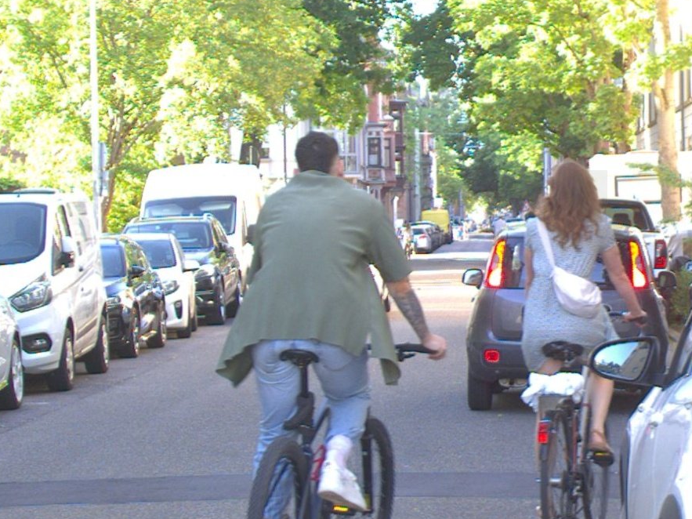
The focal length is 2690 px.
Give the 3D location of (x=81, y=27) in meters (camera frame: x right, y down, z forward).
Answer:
(-6.39, -5.55, 65.06)

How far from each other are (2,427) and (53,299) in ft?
15.1

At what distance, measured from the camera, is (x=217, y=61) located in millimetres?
61538

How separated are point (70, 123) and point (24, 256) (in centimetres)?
4161

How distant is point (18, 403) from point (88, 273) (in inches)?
108

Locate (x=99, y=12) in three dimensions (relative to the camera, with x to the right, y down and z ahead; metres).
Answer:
(-5.80, -5.79, 63.49)

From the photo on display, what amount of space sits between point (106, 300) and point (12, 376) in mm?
5053

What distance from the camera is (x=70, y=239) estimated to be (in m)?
26.5

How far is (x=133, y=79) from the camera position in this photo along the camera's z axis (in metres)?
66.4

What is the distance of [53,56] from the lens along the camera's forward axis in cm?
6452

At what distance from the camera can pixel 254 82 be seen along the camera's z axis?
6190 cm

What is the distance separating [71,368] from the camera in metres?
25.9

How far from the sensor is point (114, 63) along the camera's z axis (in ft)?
192

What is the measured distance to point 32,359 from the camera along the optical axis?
23.5m

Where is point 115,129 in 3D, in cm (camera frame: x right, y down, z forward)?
(-561, -314, 6564)

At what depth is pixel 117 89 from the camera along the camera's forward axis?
192 ft
